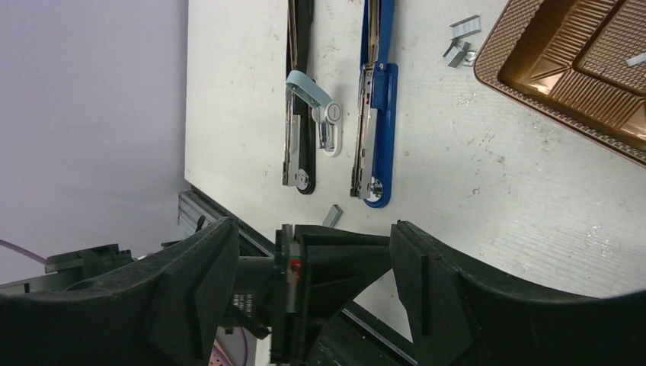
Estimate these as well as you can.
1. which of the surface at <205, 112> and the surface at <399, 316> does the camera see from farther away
the surface at <205, 112>
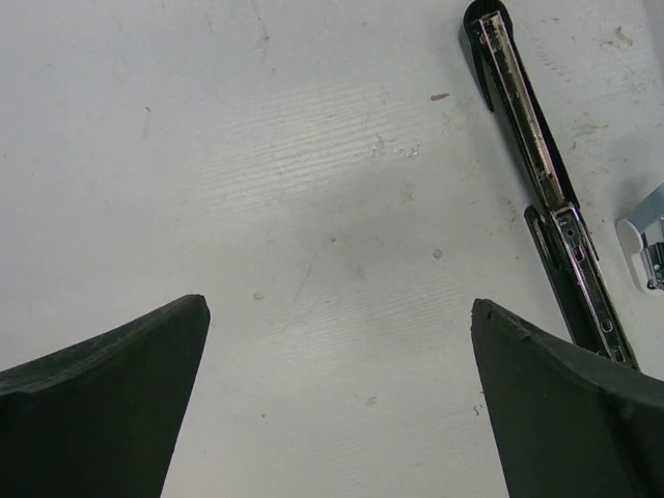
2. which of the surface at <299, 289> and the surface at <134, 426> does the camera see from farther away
the surface at <299, 289>
